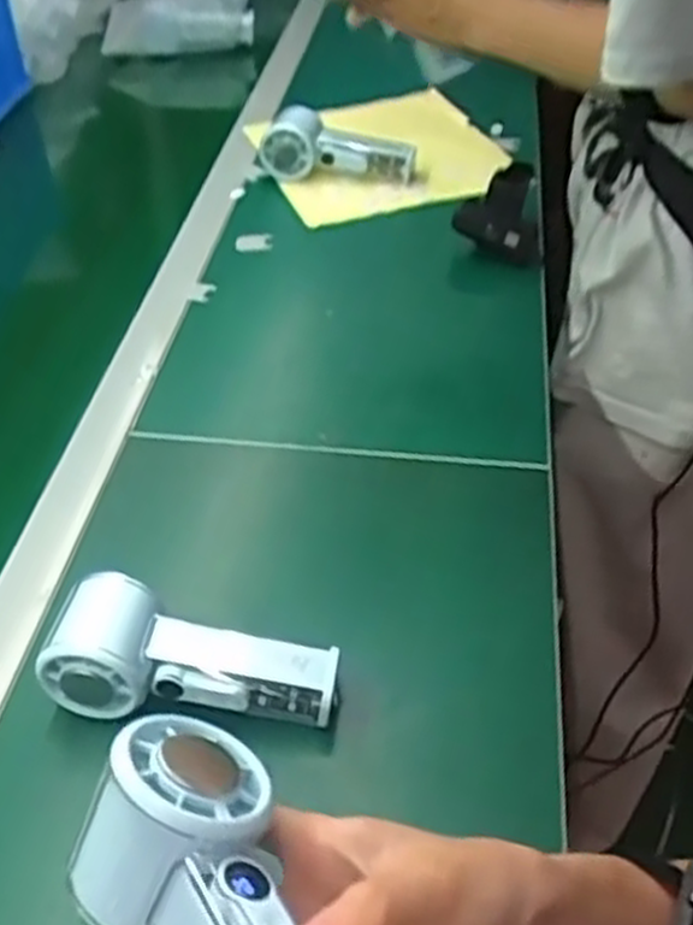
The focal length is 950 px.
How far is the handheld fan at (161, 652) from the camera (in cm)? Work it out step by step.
Endpoints: (53, 627), (329, 723)
Physical size ≈ 15.6 cm
Size in pixels = √((329 - 53)² + (723 - 627)²) = 292 px
Distance from the camera = focal length · physical size / size in pixels = 950 · 15.6 / 292 = 50.8 cm
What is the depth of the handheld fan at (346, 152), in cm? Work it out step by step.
Endpoints: (257, 148), (415, 150)
Physical size ≈ 15.8 cm
Size in pixels = √((415 - 257)² + (150 - 148)²) = 158 px
Distance from the camera = focal length · physical size / size in pixels = 950 · 15.8 / 158 = 95.0 cm
